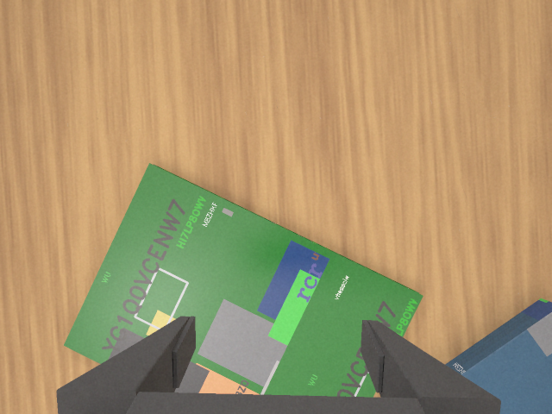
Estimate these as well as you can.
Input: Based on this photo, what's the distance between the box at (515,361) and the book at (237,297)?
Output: 21.4 centimeters
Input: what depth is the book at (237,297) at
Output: 30.8 centimeters
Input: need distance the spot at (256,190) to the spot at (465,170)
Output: 17.0 centimeters
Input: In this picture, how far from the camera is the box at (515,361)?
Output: 28.6 centimeters
